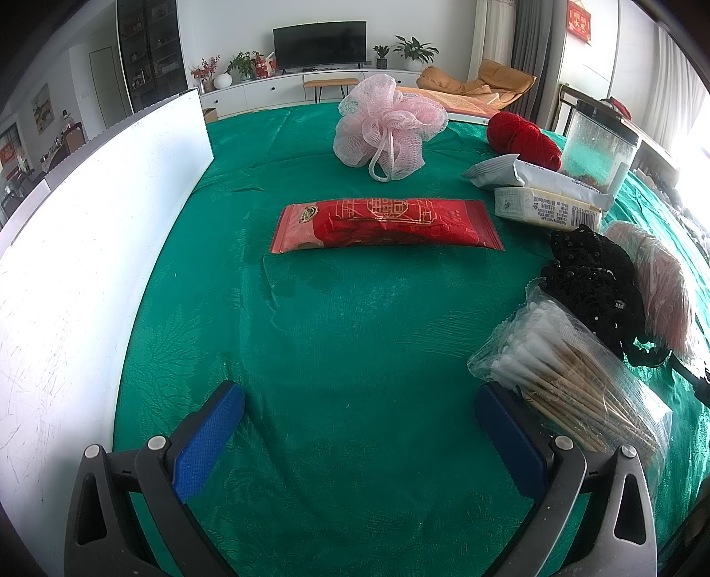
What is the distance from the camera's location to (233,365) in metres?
0.115

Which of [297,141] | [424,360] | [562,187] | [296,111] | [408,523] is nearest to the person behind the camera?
[408,523]

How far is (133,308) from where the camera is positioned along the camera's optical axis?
126 mm

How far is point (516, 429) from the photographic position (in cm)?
7.0

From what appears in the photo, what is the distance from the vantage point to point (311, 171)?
0.221 meters

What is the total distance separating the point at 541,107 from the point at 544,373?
8.898 feet

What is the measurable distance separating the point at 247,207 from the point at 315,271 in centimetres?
9.4

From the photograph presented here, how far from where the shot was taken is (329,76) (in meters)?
1.816

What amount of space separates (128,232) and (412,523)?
0.691 feet

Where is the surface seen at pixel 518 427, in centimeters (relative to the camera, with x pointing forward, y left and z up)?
(7.0, -5.1, -3.9)

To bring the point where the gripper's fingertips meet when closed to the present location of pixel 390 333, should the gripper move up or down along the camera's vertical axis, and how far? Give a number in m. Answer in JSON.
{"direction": "up", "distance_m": 0.021}

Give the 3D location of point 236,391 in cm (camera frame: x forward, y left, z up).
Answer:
(9.8, 4.9, -3.5)

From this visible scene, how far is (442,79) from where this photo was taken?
142.9 cm

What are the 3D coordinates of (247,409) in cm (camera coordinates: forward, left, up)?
(10.3, 4.7, -4.4)

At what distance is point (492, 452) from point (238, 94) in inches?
115.96

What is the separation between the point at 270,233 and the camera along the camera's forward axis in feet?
0.554

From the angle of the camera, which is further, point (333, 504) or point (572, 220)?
point (572, 220)

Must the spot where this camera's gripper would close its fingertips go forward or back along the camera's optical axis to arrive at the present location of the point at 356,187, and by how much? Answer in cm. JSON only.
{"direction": "forward", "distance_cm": 7.2}

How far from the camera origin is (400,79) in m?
1.885

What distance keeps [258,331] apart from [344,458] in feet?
0.232

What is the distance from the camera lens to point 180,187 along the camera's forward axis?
0.187 meters

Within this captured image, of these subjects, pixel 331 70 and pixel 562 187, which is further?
pixel 331 70

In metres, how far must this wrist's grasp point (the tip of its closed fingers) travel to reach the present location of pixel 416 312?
0.042

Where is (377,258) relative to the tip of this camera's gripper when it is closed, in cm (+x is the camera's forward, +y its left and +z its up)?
(2.4, -1.1, 6.1)

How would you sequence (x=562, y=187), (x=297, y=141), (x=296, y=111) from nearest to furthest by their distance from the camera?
(x=562, y=187), (x=297, y=141), (x=296, y=111)

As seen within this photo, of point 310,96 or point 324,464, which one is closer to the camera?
point 324,464

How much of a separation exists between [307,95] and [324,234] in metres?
2.631
